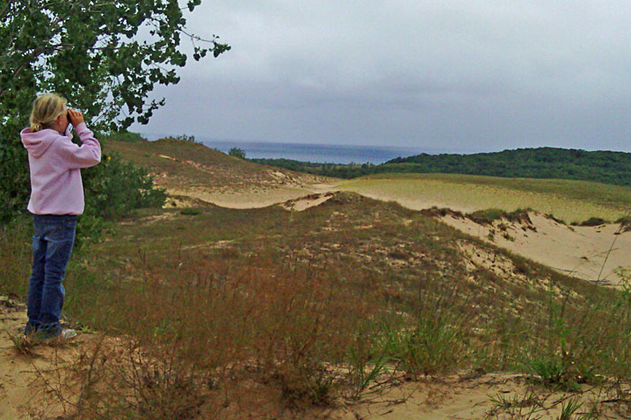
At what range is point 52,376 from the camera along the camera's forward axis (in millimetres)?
3024

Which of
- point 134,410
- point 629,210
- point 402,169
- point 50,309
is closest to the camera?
point 134,410

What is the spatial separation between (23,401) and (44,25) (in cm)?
460

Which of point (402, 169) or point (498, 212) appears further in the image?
point (402, 169)

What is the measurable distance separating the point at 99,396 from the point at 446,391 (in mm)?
2253

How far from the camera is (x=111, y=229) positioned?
7.58 metres

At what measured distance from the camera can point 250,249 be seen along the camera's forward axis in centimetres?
1486

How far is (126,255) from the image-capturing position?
13.8 metres

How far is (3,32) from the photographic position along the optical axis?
209 inches

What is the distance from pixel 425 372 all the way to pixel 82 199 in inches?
114

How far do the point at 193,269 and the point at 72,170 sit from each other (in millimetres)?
1460

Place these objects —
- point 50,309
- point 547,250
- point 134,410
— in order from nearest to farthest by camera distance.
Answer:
point 134,410
point 50,309
point 547,250

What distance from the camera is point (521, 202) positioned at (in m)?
33.3

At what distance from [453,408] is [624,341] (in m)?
1.51

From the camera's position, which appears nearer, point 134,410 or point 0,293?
point 134,410

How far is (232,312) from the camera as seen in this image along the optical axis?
3.23 metres

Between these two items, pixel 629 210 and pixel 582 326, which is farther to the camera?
pixel 629 210

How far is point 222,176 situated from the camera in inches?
1806

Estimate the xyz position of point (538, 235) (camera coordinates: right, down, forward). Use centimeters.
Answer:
(1264, 143, 2706)

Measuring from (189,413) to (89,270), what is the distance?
7162mm

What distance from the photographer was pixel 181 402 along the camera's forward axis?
265 cm

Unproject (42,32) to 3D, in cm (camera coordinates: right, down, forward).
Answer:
(-325, -212, 556)

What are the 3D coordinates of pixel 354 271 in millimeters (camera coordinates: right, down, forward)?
(1028, 1615, 12450)
